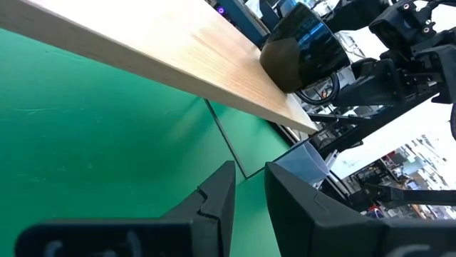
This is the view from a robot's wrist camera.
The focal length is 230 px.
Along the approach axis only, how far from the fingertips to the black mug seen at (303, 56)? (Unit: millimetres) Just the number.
205
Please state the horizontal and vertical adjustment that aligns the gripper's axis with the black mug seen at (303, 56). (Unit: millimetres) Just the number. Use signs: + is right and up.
(80, 45)
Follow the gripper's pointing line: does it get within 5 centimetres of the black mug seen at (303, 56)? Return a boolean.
False
